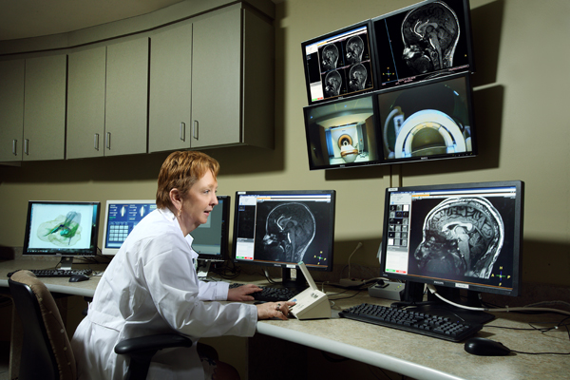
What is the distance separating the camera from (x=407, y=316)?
126 cm

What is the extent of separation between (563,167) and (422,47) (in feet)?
2.52

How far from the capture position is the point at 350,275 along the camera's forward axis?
2062 millimetres

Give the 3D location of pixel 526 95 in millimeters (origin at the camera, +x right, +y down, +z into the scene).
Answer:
(1001, -391, 1618)

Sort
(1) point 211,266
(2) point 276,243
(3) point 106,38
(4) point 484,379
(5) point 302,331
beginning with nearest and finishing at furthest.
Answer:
(4) point 484,379 → (5) point 302,331 → (2) point 276,243 → (1) point 211,266 → (3) point 106,38

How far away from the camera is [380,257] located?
161 centimetres

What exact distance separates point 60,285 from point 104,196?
124cm

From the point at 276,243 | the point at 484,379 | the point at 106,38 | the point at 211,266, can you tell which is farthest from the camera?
the point at 106,38

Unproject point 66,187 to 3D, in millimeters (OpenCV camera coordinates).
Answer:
(-1869, -20, 3352)

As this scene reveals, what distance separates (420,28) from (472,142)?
57cm

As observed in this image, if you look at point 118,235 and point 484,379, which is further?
point 118,235

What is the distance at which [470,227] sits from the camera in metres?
1.34

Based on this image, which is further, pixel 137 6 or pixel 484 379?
pixel 137 6

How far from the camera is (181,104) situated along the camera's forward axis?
97.0 inches

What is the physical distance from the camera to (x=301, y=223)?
1861mm

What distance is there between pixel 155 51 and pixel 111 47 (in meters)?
0.42

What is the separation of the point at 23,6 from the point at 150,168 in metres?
1.39

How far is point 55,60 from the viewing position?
9.75ft

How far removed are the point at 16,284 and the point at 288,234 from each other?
109 centimetres

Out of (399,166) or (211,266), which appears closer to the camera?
(399,166)

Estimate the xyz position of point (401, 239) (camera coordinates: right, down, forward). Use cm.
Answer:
(46, 20, 155)

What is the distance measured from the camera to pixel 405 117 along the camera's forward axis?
1.85 m

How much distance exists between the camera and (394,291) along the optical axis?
1.66m
